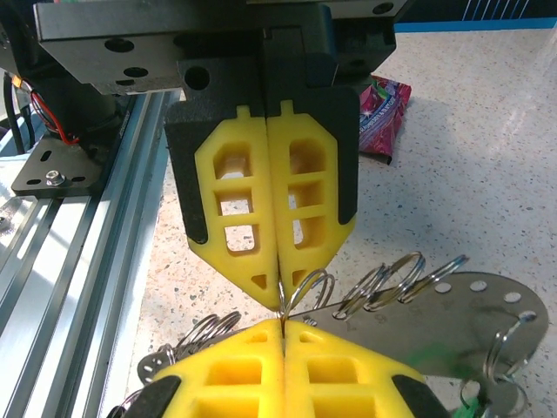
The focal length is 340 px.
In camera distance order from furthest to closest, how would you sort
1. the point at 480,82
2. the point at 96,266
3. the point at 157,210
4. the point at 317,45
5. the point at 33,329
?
the point at 480,82
the point at 157,210
the point at 96,266
the point at 33,329
the point at 317,45

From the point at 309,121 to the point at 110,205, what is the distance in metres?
0.231

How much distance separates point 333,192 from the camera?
10.0cm

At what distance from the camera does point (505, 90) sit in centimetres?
41.4

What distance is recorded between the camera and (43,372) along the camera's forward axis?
18.4 cm

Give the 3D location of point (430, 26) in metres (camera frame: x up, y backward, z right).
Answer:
(0.332, -0.603, 0.269)

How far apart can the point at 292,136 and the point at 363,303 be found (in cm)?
5.5

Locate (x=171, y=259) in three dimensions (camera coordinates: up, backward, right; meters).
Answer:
(-0.033, -0.235, -0.074)

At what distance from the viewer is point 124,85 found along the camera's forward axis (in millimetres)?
103

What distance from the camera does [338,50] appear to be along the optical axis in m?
0.110

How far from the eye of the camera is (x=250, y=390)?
0.059m

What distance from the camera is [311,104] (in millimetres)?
91

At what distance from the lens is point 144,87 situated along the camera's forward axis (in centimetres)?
10.6

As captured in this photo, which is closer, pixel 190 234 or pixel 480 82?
pixel 190 234

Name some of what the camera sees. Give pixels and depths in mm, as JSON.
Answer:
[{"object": "grey metal plate", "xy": [487, 321], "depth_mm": 108}]

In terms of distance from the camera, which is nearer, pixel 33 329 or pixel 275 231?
pixel 275 231

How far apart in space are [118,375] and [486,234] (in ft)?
0.862

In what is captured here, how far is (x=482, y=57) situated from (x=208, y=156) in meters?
0.541
